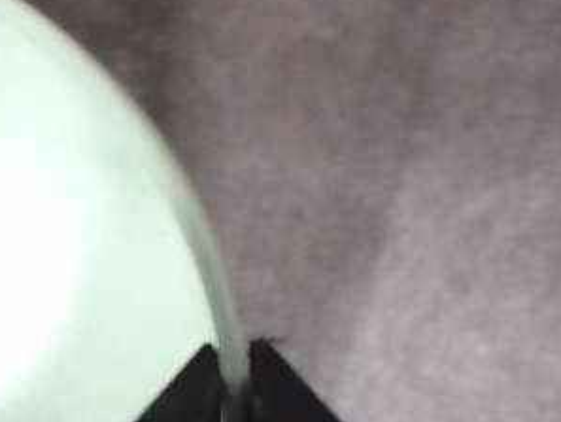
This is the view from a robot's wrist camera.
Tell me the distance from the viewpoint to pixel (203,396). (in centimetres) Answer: around 10.7 centimetres
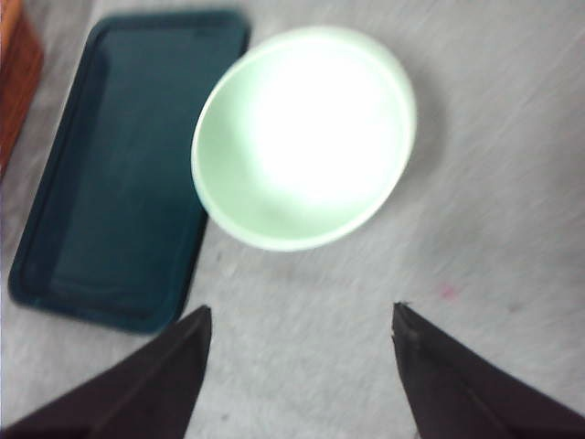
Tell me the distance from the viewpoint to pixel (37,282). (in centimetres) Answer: around 33.8 centimetres
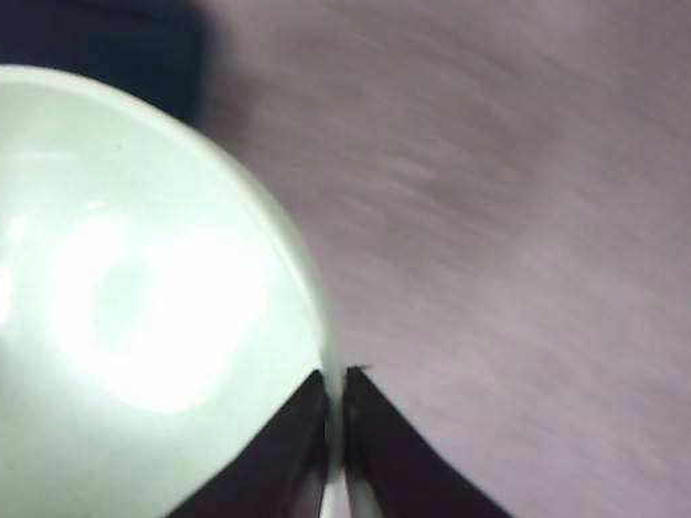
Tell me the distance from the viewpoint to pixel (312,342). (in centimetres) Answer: around 12.9 centimetres
